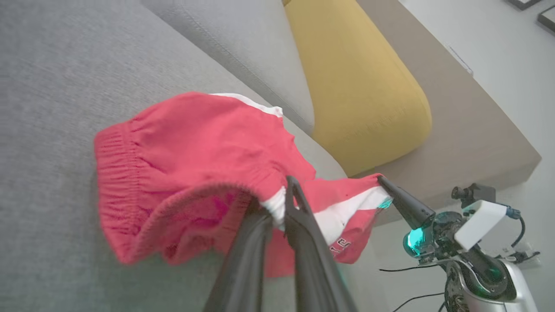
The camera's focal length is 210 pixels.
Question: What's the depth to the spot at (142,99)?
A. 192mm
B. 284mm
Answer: A. 192mm

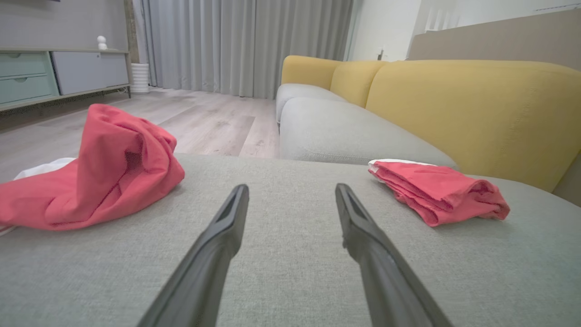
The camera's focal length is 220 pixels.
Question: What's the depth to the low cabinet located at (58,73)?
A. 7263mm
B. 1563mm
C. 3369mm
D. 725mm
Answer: B. 1563mm

